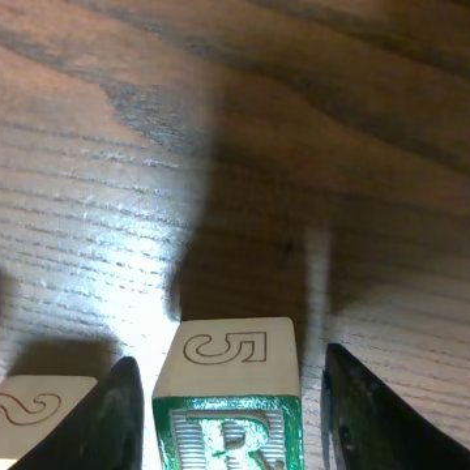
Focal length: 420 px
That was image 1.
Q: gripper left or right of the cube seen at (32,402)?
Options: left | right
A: right
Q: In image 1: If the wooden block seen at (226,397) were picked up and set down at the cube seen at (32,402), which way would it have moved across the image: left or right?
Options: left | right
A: left
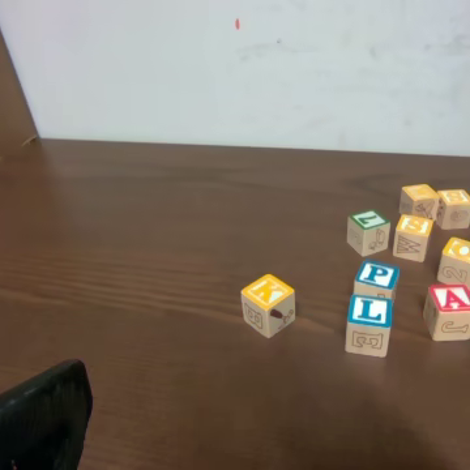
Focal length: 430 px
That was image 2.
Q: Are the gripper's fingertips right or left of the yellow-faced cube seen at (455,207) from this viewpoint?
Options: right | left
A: left
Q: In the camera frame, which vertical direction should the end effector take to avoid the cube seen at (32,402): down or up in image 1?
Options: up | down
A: up
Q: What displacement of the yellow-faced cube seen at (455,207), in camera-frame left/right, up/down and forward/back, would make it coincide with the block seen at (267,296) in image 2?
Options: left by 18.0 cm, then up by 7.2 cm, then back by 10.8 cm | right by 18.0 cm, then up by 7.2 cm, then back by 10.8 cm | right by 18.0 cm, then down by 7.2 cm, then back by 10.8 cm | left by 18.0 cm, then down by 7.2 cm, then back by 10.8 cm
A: left by 18.0 cm, then down by 7.2 cm, then back by 10.8 cm
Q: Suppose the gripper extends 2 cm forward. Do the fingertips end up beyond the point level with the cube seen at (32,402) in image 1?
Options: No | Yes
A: Yes
